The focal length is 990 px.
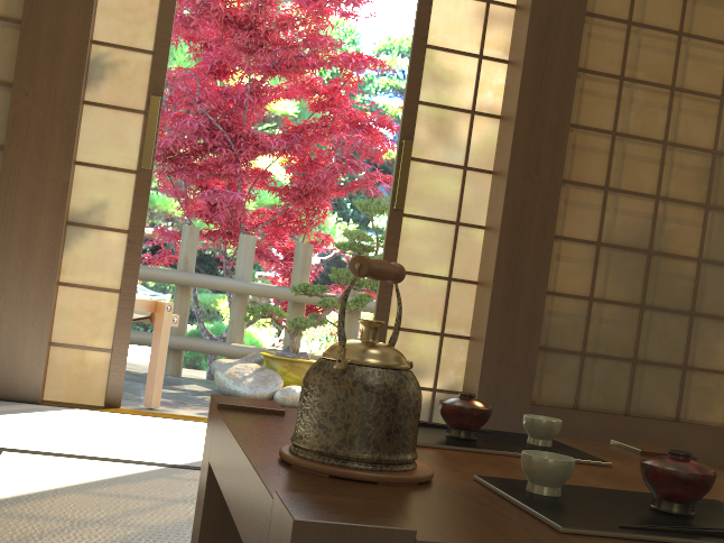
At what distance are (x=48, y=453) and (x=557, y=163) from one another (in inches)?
98.3

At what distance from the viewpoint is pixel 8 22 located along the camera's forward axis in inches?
154

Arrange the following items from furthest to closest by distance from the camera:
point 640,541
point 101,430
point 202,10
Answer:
point 202,10 > point 101,430 > point 640,541

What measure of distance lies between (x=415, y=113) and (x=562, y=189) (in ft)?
2.41

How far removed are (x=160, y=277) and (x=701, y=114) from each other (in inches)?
141

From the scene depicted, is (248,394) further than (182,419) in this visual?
Yes

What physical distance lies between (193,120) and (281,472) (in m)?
6.39

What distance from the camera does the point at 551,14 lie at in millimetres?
4334

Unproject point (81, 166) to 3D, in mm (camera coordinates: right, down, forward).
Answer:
(-1155, -430, 4080)

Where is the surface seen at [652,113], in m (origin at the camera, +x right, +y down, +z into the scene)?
(1.32, -0.71, 4.55)

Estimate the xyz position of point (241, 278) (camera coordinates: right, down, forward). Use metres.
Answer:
(-0.83, 0.05, 6.80)

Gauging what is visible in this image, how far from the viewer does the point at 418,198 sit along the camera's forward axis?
4411 mm

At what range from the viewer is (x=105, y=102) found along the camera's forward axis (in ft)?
13.4

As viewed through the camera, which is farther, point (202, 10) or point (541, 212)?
point (202, 10)

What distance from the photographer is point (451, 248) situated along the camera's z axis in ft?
14.6

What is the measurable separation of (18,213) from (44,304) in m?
0.36

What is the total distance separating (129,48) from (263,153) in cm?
346

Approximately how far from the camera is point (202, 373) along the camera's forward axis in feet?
26.9

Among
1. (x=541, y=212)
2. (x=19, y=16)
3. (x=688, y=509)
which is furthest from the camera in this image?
(x=541, y=212)

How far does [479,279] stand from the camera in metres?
4.44

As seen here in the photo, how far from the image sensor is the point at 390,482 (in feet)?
4.24

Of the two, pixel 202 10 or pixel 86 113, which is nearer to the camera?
pixel 86 113

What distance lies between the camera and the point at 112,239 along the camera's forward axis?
4.11m
